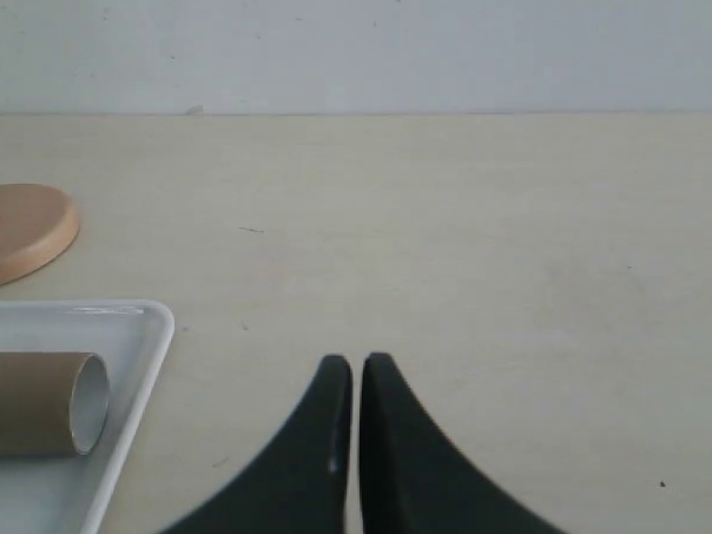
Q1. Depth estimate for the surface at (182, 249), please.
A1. 465 mm

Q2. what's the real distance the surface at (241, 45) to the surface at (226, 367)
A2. 401 mm

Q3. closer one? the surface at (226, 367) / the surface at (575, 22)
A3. the surface at (226, 367)

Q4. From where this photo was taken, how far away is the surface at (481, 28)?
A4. 601 mm

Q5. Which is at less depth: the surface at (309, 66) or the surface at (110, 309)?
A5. the surface at (110, 309)

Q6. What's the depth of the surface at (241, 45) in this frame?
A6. 624 mm

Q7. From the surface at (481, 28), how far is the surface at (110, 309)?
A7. 454 mm

